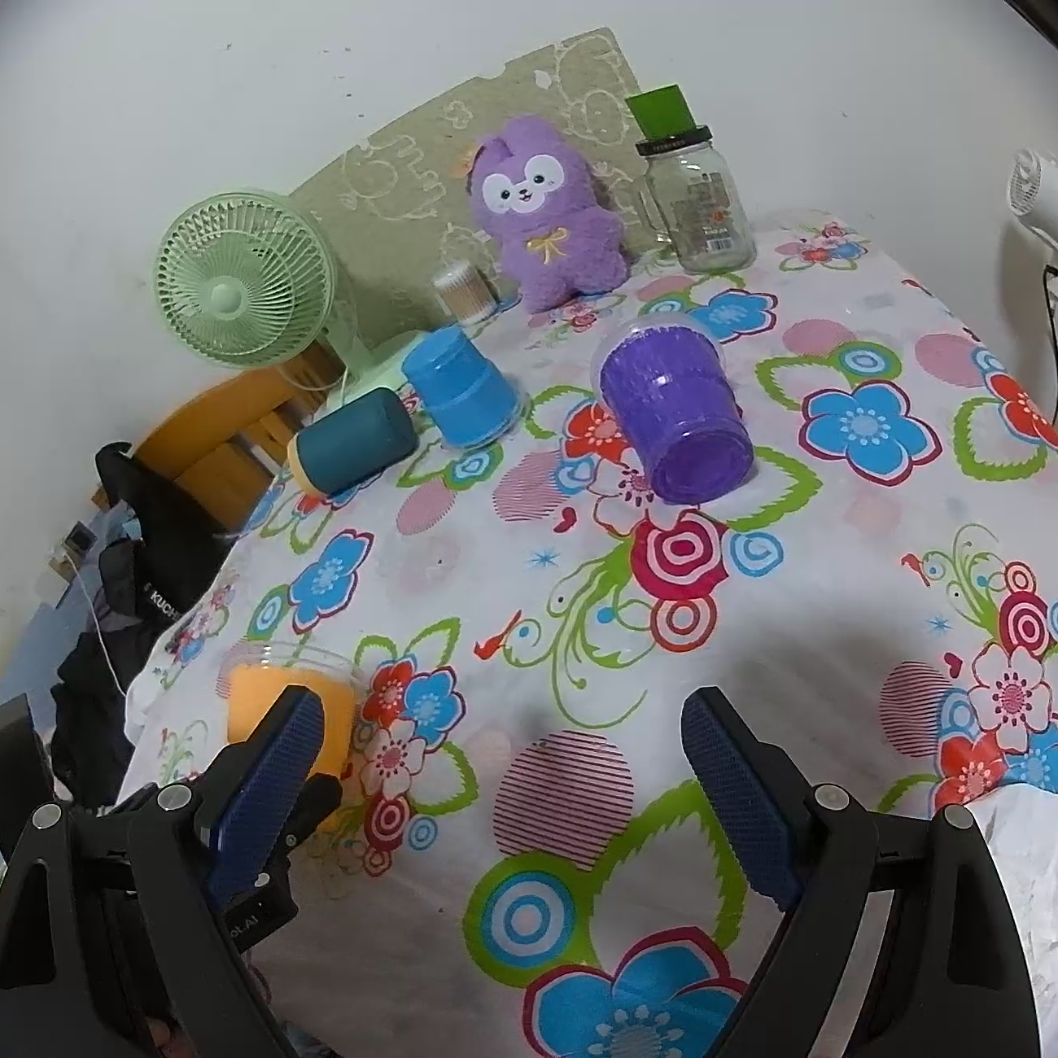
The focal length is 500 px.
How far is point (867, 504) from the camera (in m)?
0.185
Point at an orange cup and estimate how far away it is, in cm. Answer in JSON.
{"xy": [259, 688], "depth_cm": 20.8}
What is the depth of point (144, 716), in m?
0.556
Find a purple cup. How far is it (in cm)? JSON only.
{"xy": [661, 380], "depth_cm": 21.7}
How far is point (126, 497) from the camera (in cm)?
82.0
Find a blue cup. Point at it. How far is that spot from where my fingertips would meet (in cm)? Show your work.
Where the fingertips would meet: pixel (505, 695), depth ≈ 12.9 cm
Blue cup: pixel (466, 395), depth ≈ 34.0 cm
Forward = object depth - fingertip depth = 34.0 - 12.9 = 21.1 cm
Right of the fingertips ≈ -2.6 cm
Down from the fingertips ≈ -15.0 cm
Distance = √(forward² + right² + down²) = √(21.1² + (-2.6)² + (-15.0)²) = 26.0 cm
